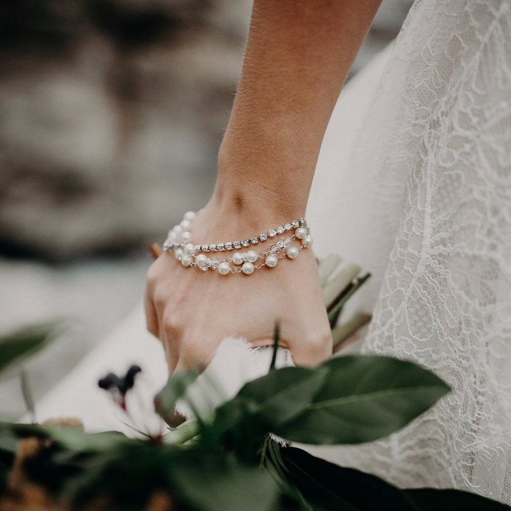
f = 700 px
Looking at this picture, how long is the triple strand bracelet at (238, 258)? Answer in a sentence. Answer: At its longest, the triple strand bracelet at (238, 258) measures roughly 3.0 inches.
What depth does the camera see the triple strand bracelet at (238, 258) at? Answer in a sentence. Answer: The triple strand bracelet at (238, 258) sits 13.8 inches from the camera.
